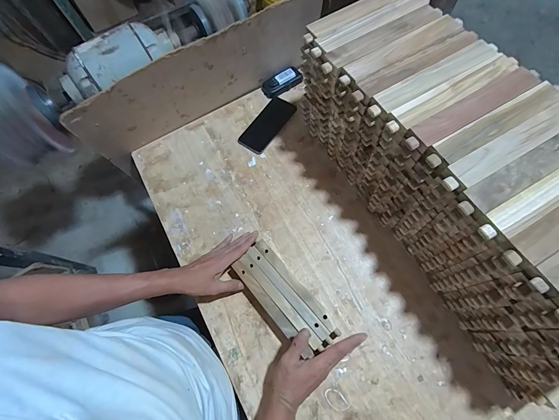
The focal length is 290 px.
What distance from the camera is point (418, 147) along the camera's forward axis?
1.381 feet

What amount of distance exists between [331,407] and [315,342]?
0.11 metres

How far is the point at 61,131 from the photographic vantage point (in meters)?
0.82

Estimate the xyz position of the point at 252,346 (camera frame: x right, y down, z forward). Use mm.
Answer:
(-52, 257, 554)

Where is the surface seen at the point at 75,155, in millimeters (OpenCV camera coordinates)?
(-1212, -323, 1725)

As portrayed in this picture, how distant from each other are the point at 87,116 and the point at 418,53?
1.989ft

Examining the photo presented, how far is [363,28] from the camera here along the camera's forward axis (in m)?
0.50

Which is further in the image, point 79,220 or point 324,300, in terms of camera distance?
point 79,220

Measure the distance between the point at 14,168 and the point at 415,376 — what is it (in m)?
2.20

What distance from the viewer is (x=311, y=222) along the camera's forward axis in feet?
2.08

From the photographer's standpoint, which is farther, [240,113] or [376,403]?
[240,113]

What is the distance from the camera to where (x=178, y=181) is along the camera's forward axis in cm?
68.9

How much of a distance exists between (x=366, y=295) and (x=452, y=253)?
18.1 centimetres

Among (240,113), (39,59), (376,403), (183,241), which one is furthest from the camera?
(39,59)

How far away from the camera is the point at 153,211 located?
156.6 cm

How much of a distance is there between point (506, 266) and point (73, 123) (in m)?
0.74

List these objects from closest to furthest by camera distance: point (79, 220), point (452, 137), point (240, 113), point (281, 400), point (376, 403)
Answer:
1. point (452, 137)
2. point (281, 400)
3. point (376, 403)
4. point (240, 113)
5. point (79, 220)

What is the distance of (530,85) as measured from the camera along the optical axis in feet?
1.41

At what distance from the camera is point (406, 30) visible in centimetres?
49.1

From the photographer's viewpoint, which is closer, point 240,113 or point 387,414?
point 387,414

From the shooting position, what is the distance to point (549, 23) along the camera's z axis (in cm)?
171.2

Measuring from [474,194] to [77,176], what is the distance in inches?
72.35

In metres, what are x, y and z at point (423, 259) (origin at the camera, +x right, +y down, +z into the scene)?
(0.275, 0.093, 0.560)
